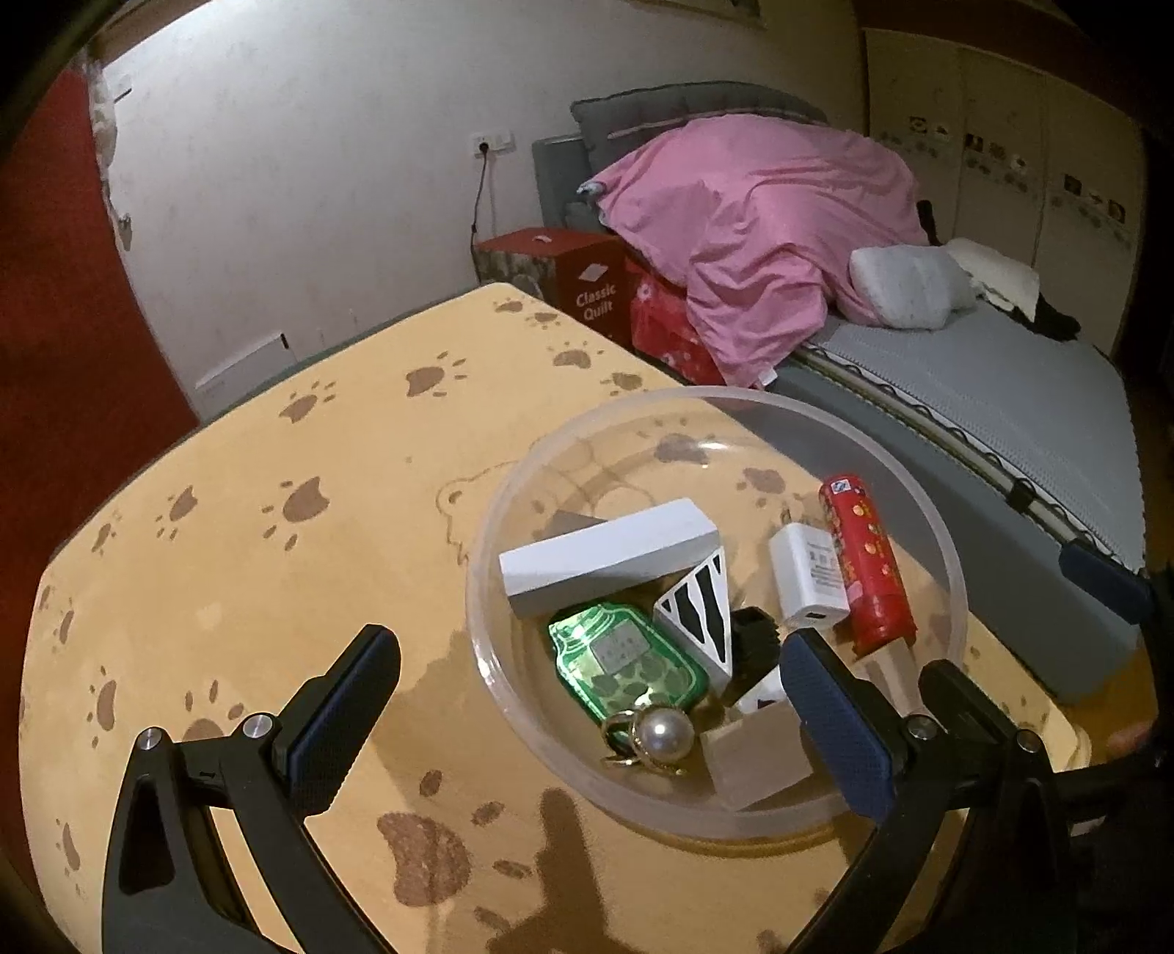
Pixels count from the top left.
<question>Before I go further, how long is the white box at [552, 574]? Report lengths in inches.</question>
<answer>3.5 inches.</answer>
<question>How wide is the white box at [552, 574], for grasping purposes? Report lengths in inches.</question>
<answer>1.1 inches.</answer>
<question>What's the camera's distance to the bowl? Report lengths in inches.</question>
<answer>10.2 inches.</answer>
